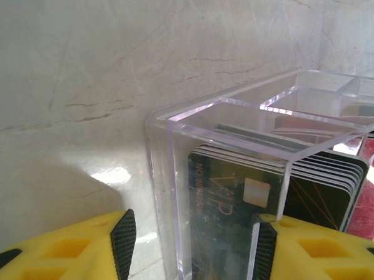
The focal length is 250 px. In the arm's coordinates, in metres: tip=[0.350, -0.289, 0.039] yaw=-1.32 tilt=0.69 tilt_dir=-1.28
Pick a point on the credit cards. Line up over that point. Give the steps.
Credit cards: at (226, 212)
Where the gripper would land: (164, 197)
Offset right in the picture: about 0.009 m
Offset up in the picture: about 0.005 m, after correcting for the viewing angle (in raw pixels, the point is below the landing spot)
Picture right, in the arm's axes = (cos(yaw), sin(yaw)) = (cos(-1.32), sin(-1.32)) = (0.248, -0.969)
Picture up, in the arm's axes = (-sin(yaw), cos(yaw)) = (0.969, 0.248)
Move = offset right * picture right + offset up * picture up = 0.009 * (0.248, -0.969) + 0.005 * (0.969, 0.248) = (0.007, -0.007) m
New position = tip + move = (0.350, -0.289) + (0.007, -0.007) = (0.357, -0.296) m
Distance to move = sqrt(0.007^2 + (-0.007)^2) = 0.010 m
Lined up already (within 0.02 m)? 0.010 < 0.02, so yes
